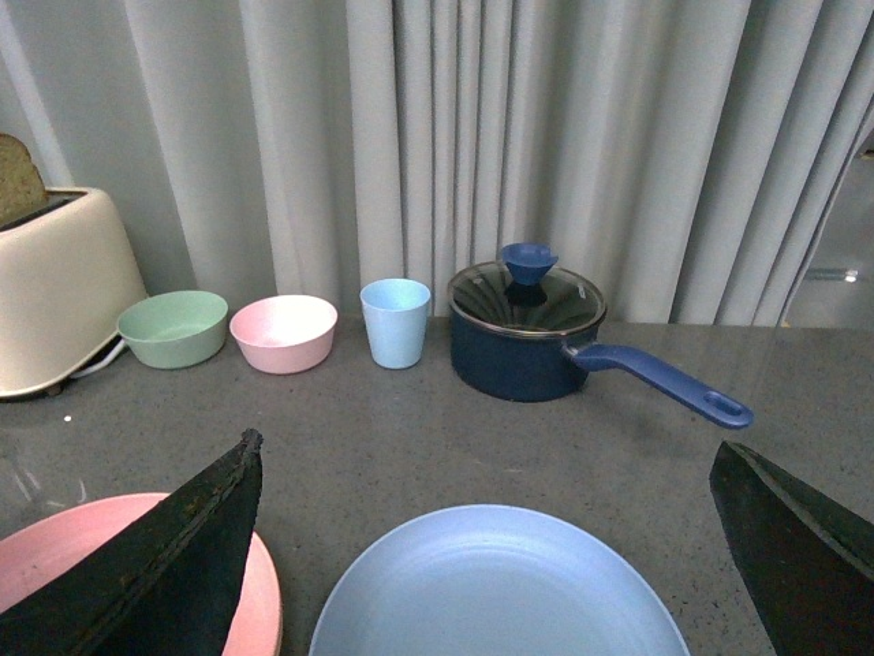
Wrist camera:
### How far forward is the pink plate seen at (x=44, y=550), measured from the fingertips along where the gripper points? No need to be exact.
about 17 cm

### which way in the cam pic up or down so the jaws face the pink plate seen at (x=44, y=550)
down

### How much do the fingers need to go left or right to get in line with the pink plate seen at (x=44, y=550)? No need to be exact.
left: 28 cm

